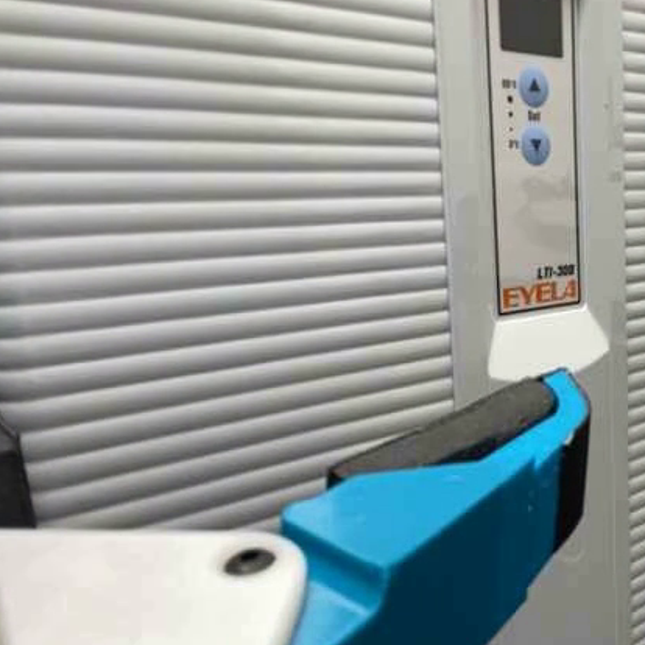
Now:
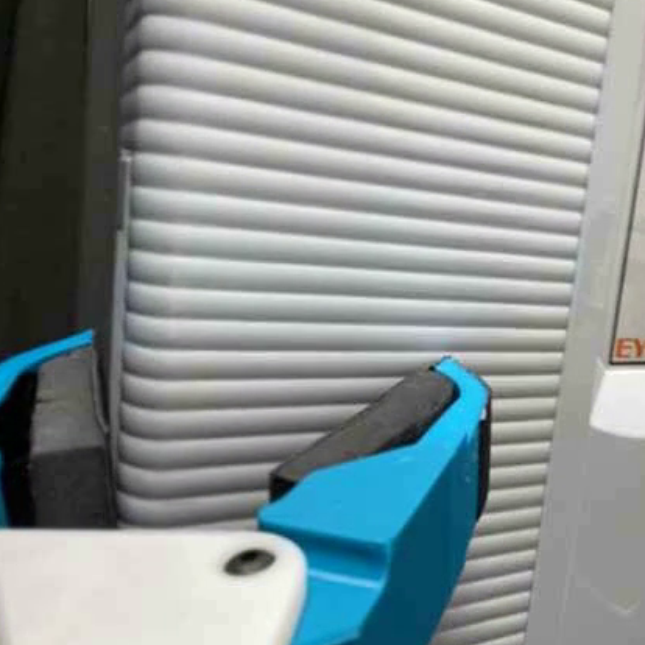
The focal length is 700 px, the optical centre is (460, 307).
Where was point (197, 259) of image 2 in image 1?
[40, 273]
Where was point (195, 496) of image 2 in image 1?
[87, 511]
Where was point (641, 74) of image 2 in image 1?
[475, 29]
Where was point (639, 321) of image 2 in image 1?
[521, 270]
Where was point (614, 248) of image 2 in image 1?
[482, 202]
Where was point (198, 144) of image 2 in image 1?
[19, 157]
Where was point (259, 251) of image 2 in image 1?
[106, 256]
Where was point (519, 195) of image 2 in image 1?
[373, 163]
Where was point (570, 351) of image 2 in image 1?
[456, 311]
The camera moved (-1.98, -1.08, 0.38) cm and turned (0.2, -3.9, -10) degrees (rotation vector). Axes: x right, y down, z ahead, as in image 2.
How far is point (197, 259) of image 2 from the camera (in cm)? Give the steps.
Match in image 1: (40, 273)
Lens distortion: small
Corrected for the turn = (40, 273) rotated by (-0.2, 3.9, 10) degrees = (114, 211)
Shift in x = 114 - 197 = -83 px
Pixels from centre = 114 - 460 = -346 px
Depth = (focal length * move right - pixels from centre * move ahead) / shift = (700 * (-1.98) - (-346) * 0.38) / (-83) = (-1386 - (-131.48)) / (-83) = -1254.52 / (-83) = 15.1 cm
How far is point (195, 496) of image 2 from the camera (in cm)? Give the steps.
Match in image 1: (87, 511)
Lens distortion: small
Corrected for the turn = (87, 511) rotated by (-0.2, 3.9, 10) degrees = (117, 445)
Shift in x = 117 - 195 = -78 px
Pixels from centre = 117 - 460 = -343 px
Depth = (focal length * move right - pixels from centre * move ahead) / shift = (700 * (-1.98) - (-343) * 0.38) / (-78) = (-1386 - (-130.34)) / (-78) = -1255.66 / (-78) = 16.1 cm
